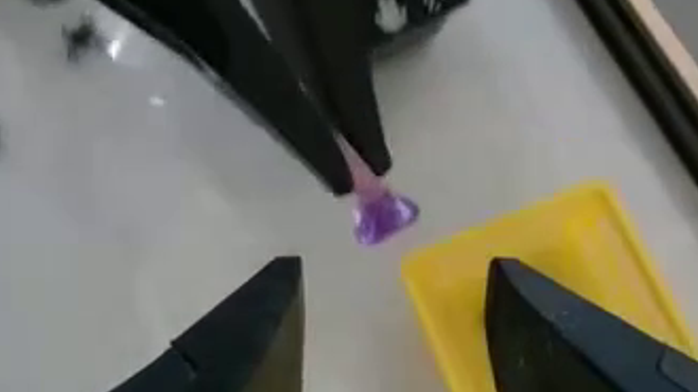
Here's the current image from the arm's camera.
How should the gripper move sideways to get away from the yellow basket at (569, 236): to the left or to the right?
Left.
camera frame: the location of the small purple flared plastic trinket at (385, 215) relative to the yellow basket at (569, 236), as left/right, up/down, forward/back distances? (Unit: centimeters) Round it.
Left by 11 cm; up by 2 cm; back by 23 cm.
